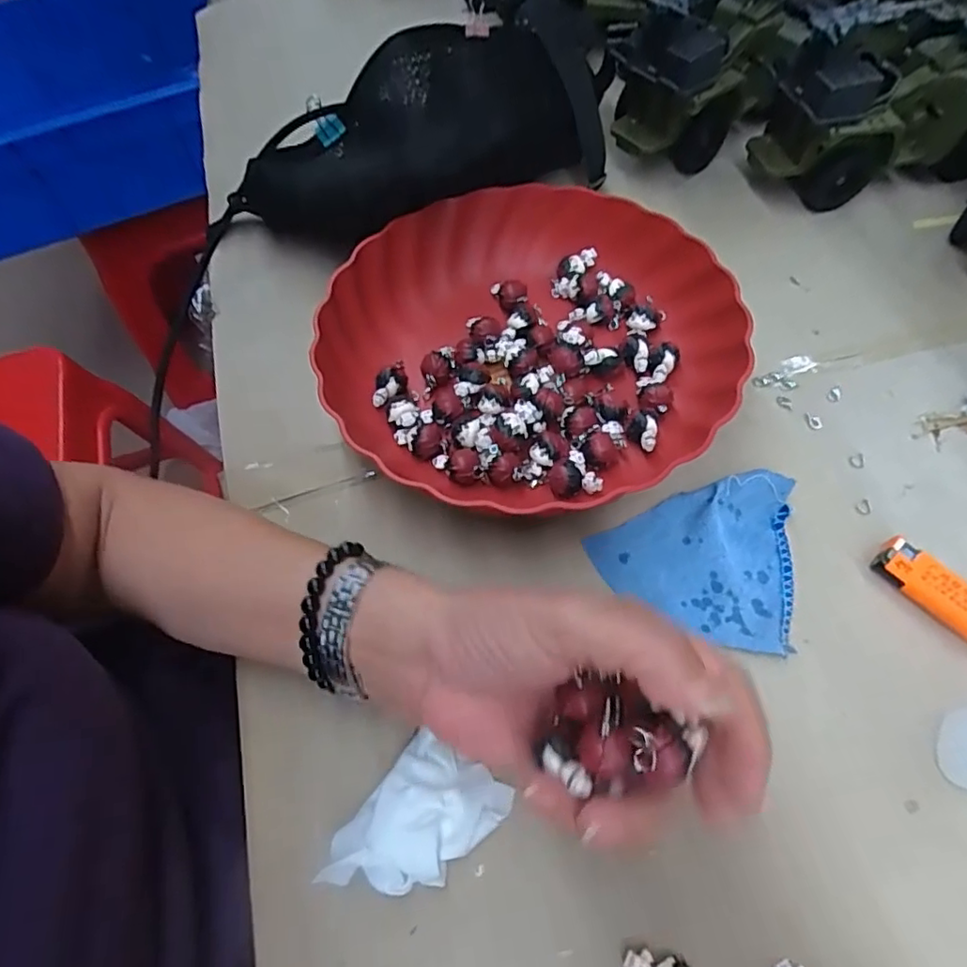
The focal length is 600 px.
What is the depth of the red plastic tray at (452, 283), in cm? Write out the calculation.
Edges: (309, 356), (755, 356)
True span ≈ 27.3 cm
Apparent span = 755 − 309 = 446 px
Distance from the camera = focal length × true span ÷ apparent span = 600 × 27.3 ÷ 446 = 36.7 cm
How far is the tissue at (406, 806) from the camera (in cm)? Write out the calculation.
Edges: (434, 735), (315, 883)
True span ≈ 8.4 cm
Apparent span = √((434 − 315)² + (883 − 735)²) = 190 px
Distance from the camera = focal length × true span ÷ apparent span = 600 × 8.4 ÷ 190 = 26.5 cm
